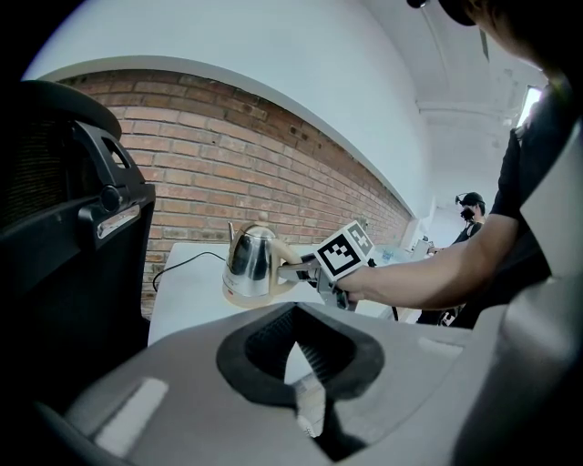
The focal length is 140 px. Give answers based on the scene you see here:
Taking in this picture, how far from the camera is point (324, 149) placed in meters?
0.76

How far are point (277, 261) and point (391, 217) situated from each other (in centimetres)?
204.8

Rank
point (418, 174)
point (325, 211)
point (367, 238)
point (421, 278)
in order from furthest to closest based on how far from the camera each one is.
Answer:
point (418, 174) > point (325, 211) > point (367, 238) > point (421, 278)

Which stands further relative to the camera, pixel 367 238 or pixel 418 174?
pixel 418 174

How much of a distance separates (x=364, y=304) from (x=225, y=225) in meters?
0.69

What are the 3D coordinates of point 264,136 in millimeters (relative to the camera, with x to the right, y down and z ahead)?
(-146, -455, 555)

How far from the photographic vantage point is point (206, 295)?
1.039 ft

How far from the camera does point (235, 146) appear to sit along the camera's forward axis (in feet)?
1.67

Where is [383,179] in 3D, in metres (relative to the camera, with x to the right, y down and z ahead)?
(0.806, -0.493, 1.089)

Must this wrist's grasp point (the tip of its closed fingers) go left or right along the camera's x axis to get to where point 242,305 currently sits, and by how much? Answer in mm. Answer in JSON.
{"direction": "left", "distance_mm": 148}

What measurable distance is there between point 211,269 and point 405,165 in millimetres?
1971

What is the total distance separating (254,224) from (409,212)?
9.444ft

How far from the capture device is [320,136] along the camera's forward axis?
0.71 meters

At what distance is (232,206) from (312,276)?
1.680 ft

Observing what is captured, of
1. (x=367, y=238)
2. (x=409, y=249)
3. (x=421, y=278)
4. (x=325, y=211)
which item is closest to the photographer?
(x=421, y=278)

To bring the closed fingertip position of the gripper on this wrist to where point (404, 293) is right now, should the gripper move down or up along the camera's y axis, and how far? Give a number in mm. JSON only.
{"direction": "down", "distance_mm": 44}

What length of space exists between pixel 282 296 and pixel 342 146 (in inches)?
35.19

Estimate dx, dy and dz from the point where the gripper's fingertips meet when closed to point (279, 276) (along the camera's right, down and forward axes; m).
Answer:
(-0.047, 0.048, 0.204)

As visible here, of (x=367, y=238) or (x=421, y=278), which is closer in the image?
(x=421, y=278)

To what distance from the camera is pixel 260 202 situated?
2.190 ft

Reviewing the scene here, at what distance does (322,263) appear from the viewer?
0.22 meters

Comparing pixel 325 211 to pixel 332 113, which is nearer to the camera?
pixel 332 113

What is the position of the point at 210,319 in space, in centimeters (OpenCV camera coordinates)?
(-19.7, 19.9, 25.8)

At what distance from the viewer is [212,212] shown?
55.3 cm

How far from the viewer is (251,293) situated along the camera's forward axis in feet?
1.05

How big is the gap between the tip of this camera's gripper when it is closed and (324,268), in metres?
0.12

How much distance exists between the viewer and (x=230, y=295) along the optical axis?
325 mm
